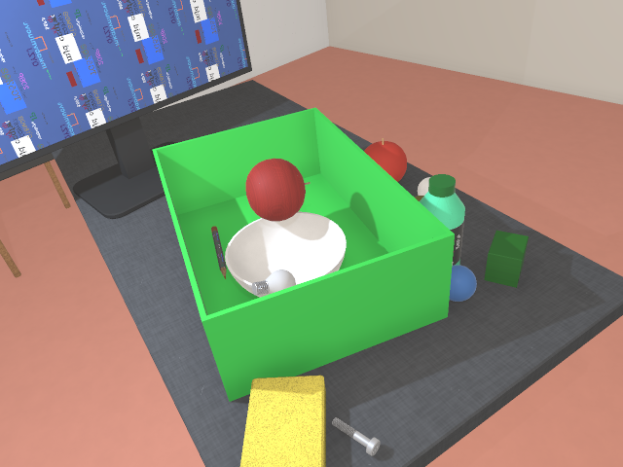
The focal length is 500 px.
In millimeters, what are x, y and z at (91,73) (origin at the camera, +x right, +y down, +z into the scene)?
(-342, -249, 773)

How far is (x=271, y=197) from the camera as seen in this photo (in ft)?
1.982

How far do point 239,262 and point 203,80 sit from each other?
438mm

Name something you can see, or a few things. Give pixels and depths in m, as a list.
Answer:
- bolt (358, 437): 0.453 m
- bulb (274, 282): 0.523 m
- ball (461, 283): 0.561 m
- pencil (219, 251): 0.695 m

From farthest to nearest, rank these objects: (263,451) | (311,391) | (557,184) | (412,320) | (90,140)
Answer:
1. (557,184)
2. (90,140)
3. (412,320)
4. (311,391)
5. (263,451)

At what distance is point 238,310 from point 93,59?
53.9cm

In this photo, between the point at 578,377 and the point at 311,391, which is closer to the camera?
the point at 311,391

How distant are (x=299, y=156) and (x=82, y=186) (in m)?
0.401

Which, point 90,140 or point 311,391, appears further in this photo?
point 90,140

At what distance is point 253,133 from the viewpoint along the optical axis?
0.770 metres

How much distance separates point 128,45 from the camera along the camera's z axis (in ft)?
2.610

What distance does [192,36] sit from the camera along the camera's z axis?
34.15 inches

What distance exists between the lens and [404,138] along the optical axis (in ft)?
9.283

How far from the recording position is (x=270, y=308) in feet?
1.512

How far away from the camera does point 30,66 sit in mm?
711

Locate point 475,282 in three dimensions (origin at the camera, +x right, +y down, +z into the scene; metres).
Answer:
(0.188, 0.056, 0.569)

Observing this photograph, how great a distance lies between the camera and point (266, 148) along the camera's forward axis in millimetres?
791

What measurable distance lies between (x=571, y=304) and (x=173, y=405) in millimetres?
1319
